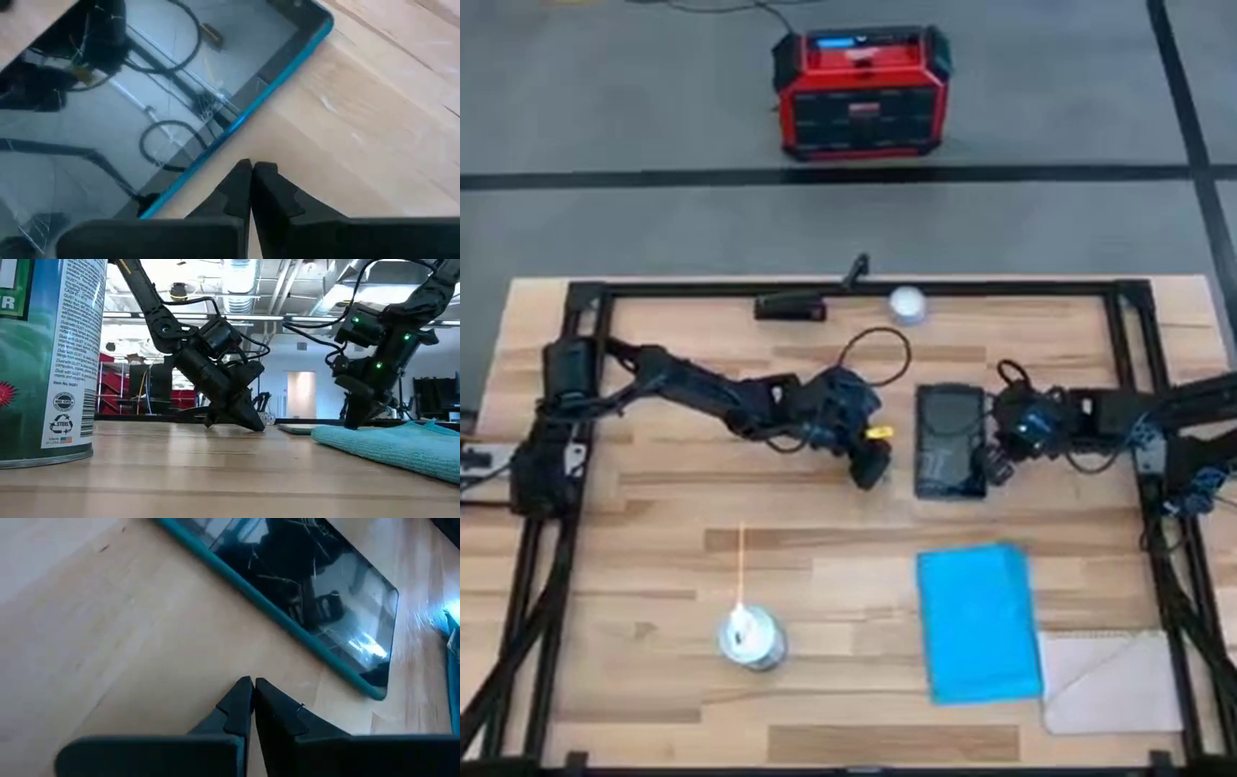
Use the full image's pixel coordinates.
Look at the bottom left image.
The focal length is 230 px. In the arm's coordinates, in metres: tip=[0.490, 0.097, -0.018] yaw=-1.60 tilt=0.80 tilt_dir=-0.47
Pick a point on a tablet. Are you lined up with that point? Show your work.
Tablet: pixel (302, 598)
Spot straight below the gripper: (252, 690)
Offset right in the picture ≈ 0.032 m
Offset up in the picture ≈ 0.055 m
Picture right, in the arm's axes = (cos(yaw), sin(yaw)) = (cos(-1.60), sin(-1.60)) = (-0.029, -1.000)
Picture up, in the arm's axes = (-sin(yaw), cos(yaw)) = (1.000, -0.029)
Move = offset right · picture right + offset up · picture up = 0.032 · (-0.029, -1.000) + 0.055 · (1.000, -0.029) = (0.054, -0.034) m
Goal = tip + move = (0.490, 0.097) + (0.054, -0.034) = (0.544, 0.063) m
Distance to move = √(0.054² + (-0.034)²) = 0.064 m
Lined up (within 0.02 m)? 0.064 ≥ 0.02, so no
